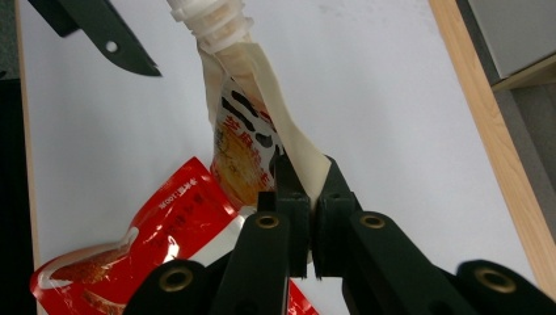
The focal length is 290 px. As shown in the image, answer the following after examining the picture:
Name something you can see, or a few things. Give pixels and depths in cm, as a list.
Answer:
- small spouted pouch [253,141]: 12.0 cm

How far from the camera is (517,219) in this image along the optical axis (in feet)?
1.272

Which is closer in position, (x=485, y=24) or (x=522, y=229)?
(x=522, y=229)

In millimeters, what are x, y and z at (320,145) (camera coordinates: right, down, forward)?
(47, -13, 311)

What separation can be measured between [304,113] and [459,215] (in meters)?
0.223

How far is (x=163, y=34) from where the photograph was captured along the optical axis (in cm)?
29.5

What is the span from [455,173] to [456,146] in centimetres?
3.8

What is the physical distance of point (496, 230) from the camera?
347 millimetres

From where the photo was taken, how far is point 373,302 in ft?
0.197

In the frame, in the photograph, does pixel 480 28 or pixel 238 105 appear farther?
pixel 480 28

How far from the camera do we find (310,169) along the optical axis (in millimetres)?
87

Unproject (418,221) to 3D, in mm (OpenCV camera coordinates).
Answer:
(160, 72, 321)

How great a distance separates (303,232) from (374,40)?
36.1 cm

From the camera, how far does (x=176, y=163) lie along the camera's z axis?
0.265 metres

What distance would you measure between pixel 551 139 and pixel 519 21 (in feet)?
1.976

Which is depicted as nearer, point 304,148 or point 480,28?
point 304,148

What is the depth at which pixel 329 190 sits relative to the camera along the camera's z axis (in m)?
0.083

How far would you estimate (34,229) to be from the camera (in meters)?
0.222
